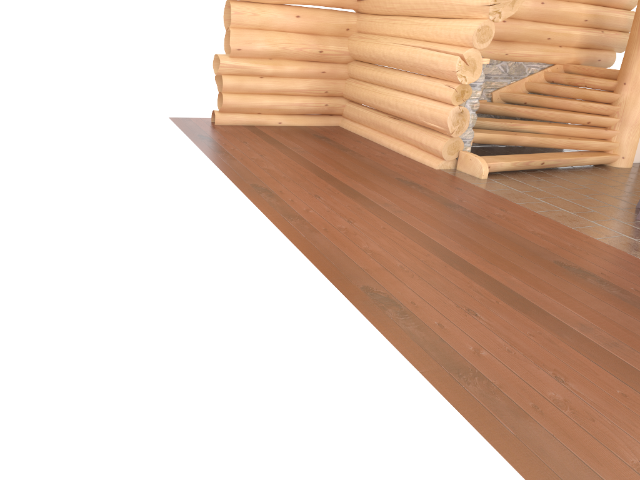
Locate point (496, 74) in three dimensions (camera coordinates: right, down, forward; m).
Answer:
(2.91, -2.73, 9.12)

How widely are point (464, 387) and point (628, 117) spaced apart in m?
7.48

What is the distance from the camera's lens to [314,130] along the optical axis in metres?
9.61

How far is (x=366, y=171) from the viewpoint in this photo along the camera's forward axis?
7.29 metres

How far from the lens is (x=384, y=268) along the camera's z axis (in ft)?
14.6

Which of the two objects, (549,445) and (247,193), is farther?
(247,193)

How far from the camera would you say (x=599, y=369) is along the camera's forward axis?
3329mm

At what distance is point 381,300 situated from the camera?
12.8 feet

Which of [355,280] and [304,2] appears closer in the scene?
[355,280]

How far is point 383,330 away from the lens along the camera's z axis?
11.6 ft

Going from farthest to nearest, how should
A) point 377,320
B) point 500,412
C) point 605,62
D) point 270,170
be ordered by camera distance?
point 605,62
point 270,170
point 377,320
point 500,412

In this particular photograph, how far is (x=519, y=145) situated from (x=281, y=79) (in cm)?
408

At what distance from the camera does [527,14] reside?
28.9ft

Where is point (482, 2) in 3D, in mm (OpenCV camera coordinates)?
(2002, -2917, 6816)

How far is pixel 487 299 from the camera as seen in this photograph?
409 cm

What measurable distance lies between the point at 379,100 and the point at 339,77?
1.33 m

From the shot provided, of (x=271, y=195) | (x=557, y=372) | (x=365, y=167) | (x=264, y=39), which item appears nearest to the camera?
(x=557, y=372)

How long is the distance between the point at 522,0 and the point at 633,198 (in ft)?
9.49

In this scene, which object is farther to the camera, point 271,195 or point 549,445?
point 271,195

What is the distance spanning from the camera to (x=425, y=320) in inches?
146

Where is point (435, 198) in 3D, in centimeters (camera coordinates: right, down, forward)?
(134, -48, 641)

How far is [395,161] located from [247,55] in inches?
125

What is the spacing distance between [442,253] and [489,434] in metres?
2.31
